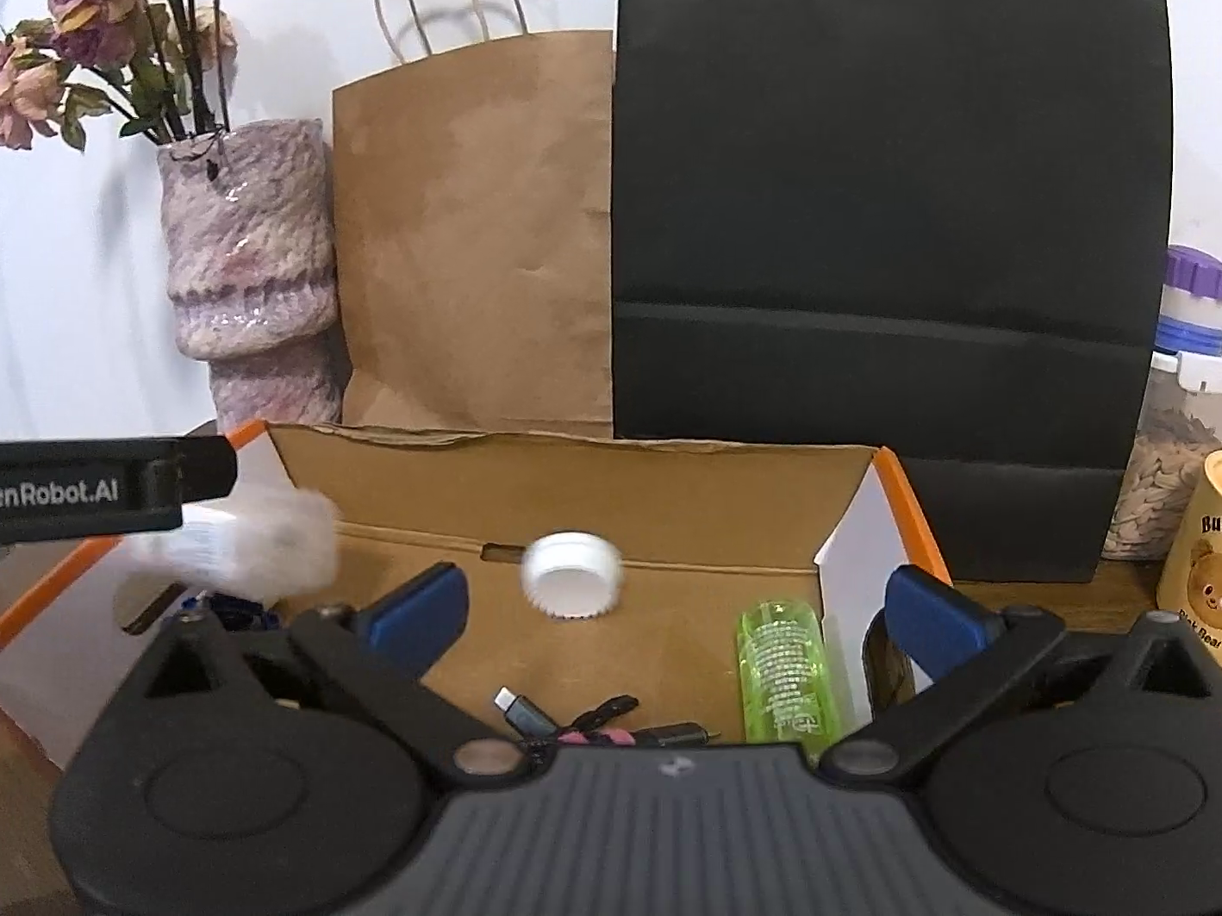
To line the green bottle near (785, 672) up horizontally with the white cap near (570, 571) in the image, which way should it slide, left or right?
Left
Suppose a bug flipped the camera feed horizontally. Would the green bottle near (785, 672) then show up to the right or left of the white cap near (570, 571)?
Left
